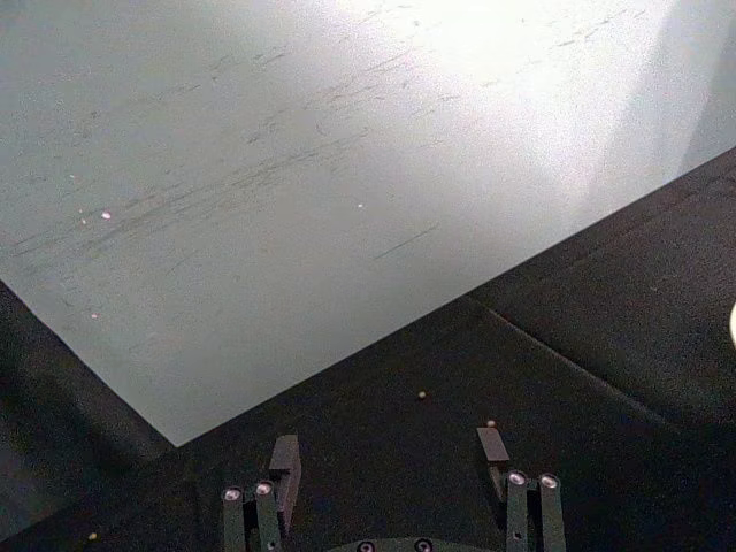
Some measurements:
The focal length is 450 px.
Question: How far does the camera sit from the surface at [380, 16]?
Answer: 62.1 cm

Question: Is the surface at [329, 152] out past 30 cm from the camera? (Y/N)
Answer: Y

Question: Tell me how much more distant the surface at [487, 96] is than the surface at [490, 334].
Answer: 32.5 cm

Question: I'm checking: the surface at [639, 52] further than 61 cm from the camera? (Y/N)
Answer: Y

